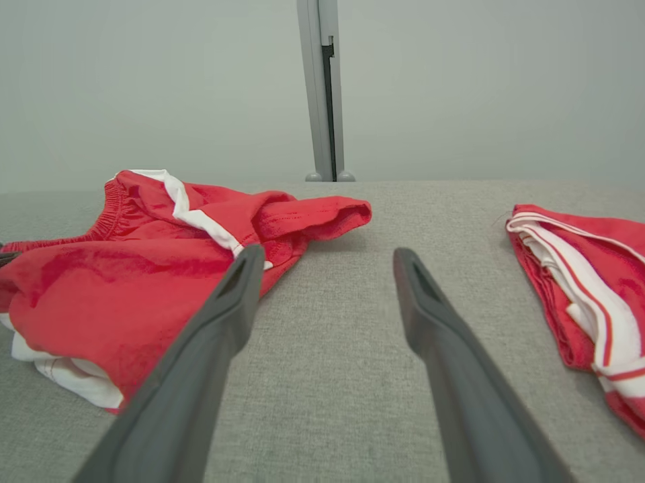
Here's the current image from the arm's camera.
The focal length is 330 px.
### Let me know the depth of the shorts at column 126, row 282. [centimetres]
22.0 cm from the camera.

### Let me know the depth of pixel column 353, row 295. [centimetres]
24.0 cm from the camera.

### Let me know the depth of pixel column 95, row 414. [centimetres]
18.8 cm from the camera.

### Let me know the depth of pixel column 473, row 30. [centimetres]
50.5 cm from the camera.

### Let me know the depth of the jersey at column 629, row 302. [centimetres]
18.7 cm from the camera.

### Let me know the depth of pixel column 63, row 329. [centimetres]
18.6 cm from the camera.

